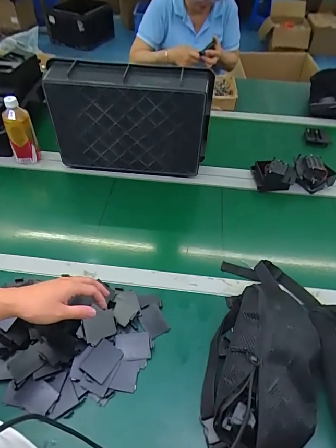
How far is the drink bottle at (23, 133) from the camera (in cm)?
86.9
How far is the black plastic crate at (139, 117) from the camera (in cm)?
83.7
